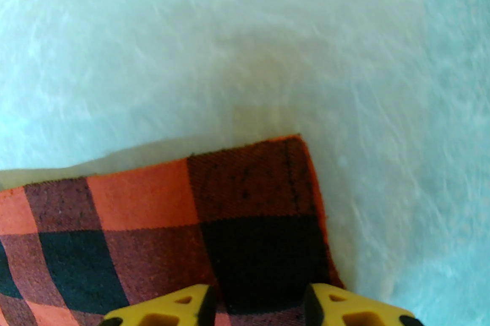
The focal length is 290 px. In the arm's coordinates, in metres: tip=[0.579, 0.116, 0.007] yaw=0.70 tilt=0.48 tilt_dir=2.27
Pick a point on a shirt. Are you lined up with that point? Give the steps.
Shirt: pixel (148, 219)
Spot straight below the gripper: (254, 284)
Gap right in the image ≈ -0.035 m
Gap up in the image ≈ 0.024 m
Image right, in the arm's axes = (cos(yaw), sin(yaw)) = (cos(0.70), sin(0.70)) = (0.765, 0.644)
Image up, in the arm's axes = (-sin(yaw), cos(yaw)) = (-0.644, 0.765)
Move = gap right × image right + gap up × image up = -0.035 × (0.765, 0.644) + 0.024 × (-0.644, 0.765) = (-0.042, -0.004) m
New position = tip + move = (0.579, 0.116) + (-0.042, -0.004) = (0.537, 0.112) m
Length of the move = √((-0.042)² + (-0.004)²) = 0.042 m
Lined up (within 0.02 m)? 0.042 ≥ 0.02, so no
